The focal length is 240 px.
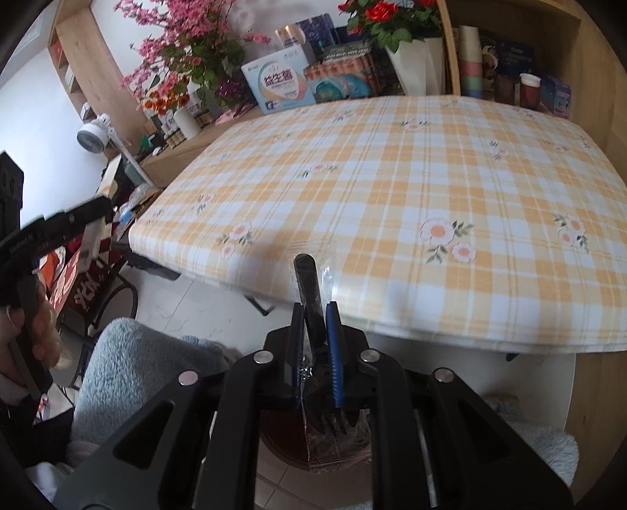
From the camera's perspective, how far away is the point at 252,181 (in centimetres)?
43.3

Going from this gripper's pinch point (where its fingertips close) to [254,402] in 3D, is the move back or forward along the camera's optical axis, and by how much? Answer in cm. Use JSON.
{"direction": "back", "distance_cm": 7.3}

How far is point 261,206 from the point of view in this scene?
14.53 inches

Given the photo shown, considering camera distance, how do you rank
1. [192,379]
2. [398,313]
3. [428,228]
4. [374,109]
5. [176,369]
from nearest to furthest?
[192,379], [398,313], [428,228], [176,369], [374,109]

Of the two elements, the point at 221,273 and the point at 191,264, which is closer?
the point at 221,273

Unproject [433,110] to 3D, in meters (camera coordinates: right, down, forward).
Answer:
(0.266, -0.313, 0.424)

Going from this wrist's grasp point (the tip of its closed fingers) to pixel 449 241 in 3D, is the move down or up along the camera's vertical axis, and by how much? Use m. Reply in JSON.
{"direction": "up", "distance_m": 0.047}

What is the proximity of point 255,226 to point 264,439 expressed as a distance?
1.255 ft

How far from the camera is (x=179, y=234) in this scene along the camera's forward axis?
0.409 metres

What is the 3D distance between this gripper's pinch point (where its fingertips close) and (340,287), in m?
0.115

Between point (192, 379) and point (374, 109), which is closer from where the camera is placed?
point (192, 379)

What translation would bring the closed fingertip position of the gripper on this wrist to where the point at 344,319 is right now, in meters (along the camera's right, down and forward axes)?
(0.029, 0.031, 0.105)

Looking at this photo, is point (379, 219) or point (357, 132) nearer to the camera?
point (379, 219)

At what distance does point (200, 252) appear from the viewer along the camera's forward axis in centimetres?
35.4

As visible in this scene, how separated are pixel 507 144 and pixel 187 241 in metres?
0.592

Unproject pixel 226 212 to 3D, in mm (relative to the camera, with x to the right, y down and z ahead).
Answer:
(-152, -68, 397)

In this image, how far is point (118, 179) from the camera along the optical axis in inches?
52.66

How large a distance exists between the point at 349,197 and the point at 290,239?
9.8 centimetres

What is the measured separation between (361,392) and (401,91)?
2.685ft

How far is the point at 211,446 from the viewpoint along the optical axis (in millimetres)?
38

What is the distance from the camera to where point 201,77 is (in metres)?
0.883

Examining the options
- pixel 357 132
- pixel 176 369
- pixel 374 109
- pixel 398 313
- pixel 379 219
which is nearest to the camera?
pixel 398 313

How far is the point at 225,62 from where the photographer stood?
0.896 meters

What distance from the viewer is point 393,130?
1.319ft

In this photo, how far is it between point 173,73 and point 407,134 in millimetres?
910

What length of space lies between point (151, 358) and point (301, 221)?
343 mm

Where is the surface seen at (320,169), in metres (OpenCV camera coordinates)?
(0.010, -0.135, 0.383)
